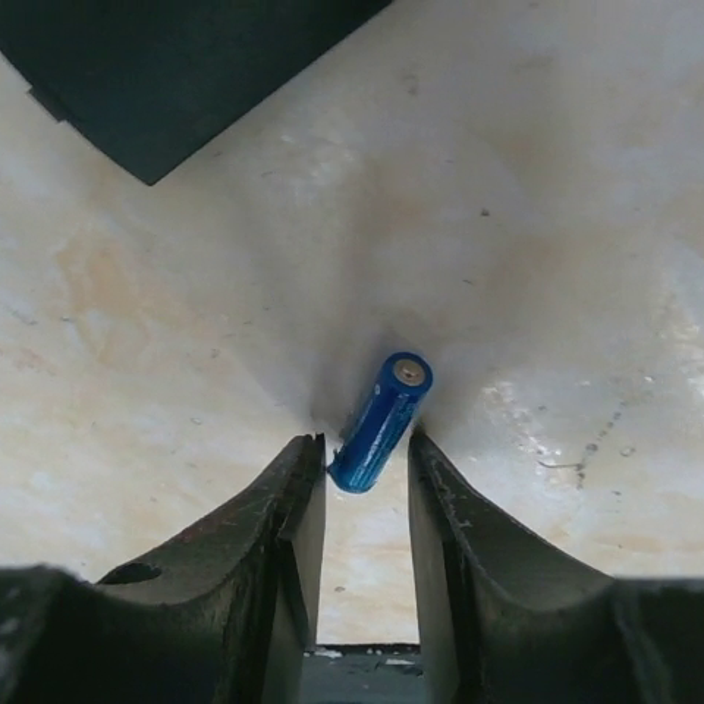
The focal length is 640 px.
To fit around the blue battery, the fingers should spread 1.1 centimetres.
